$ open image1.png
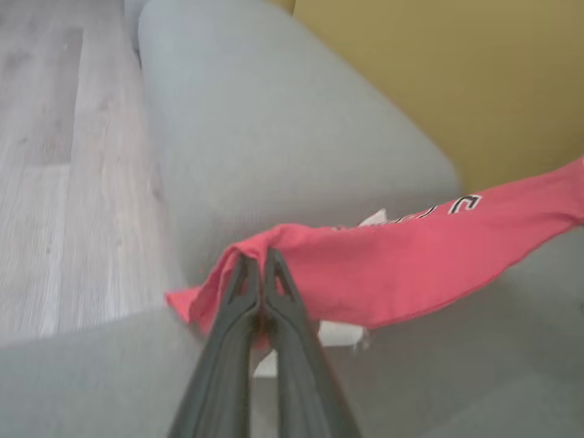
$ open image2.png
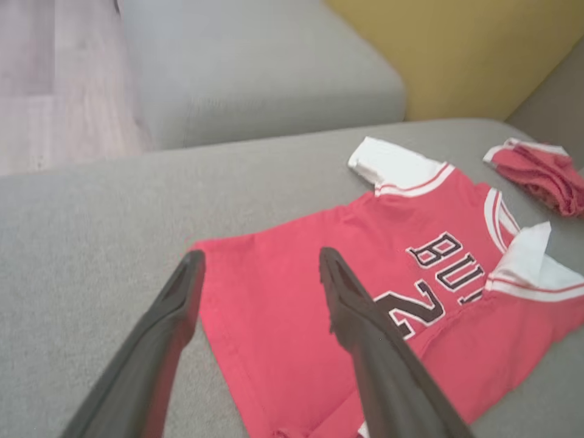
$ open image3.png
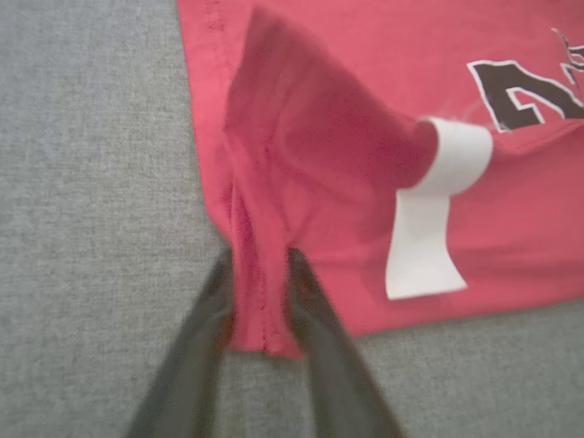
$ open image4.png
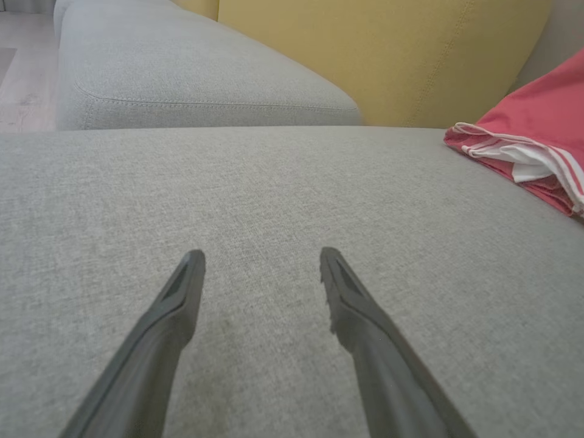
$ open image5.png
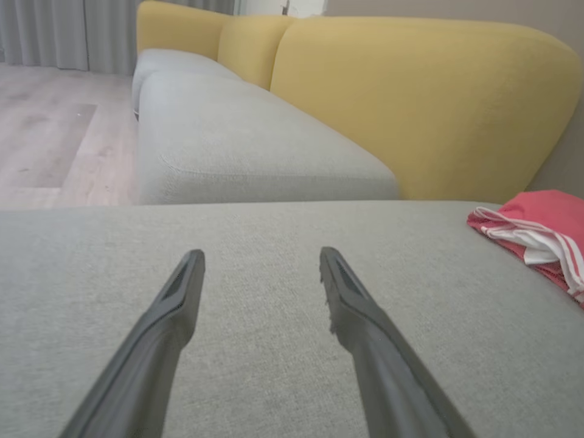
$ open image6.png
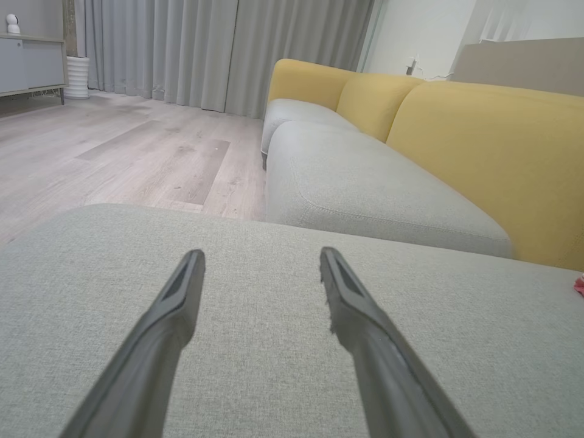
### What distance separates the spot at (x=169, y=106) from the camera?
3315 millimeters.

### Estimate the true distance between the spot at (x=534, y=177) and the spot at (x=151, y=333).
996 millimeters.

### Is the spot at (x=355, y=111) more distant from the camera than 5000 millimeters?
No.

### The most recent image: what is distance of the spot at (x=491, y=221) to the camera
825 millimeters.

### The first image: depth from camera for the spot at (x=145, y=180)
906 millimeters.

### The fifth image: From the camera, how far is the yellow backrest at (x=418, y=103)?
754 millimeters.

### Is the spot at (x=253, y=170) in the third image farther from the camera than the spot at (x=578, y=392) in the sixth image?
No.

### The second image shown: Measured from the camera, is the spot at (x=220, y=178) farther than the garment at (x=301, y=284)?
Yes.

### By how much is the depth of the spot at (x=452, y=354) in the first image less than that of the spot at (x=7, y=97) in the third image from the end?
718 millimeters.

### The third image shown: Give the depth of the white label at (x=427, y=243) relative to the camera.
117 millimeters.

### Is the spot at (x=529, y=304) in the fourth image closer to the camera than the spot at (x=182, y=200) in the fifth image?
Yes.

